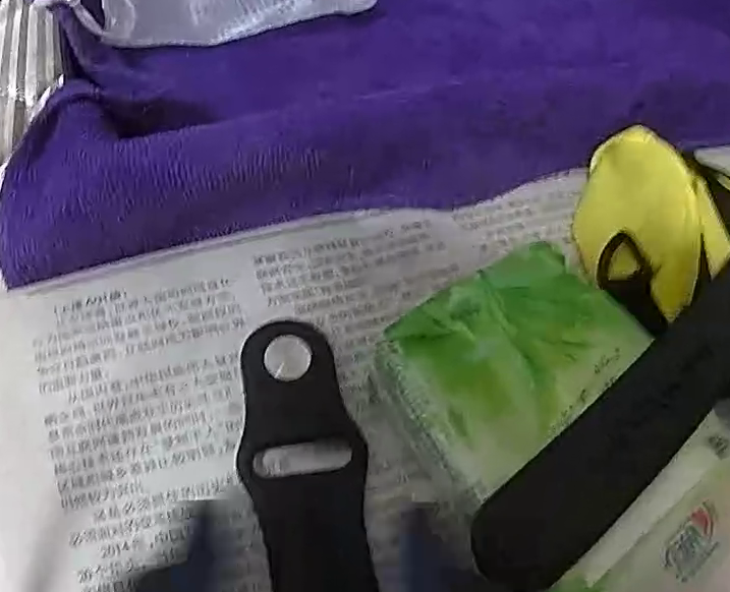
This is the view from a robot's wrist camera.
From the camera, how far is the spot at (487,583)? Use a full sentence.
The spot at (487,583) appears at a camera distance of 9.7 cm.
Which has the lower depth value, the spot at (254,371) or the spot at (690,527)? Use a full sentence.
Measured from the camera, the closer of the spot at (254,371) and the spot at (690,527) is the spot at (690,527).
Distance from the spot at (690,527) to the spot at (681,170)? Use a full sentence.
As the crow flies, the spot at (681,170) to the spot at (690,527) is 9.4 cm.
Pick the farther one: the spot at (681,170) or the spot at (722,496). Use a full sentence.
Between the spot at (681,170) and the spot at (722,496), the greater distance from the camera belongs to the spot at (681,170).
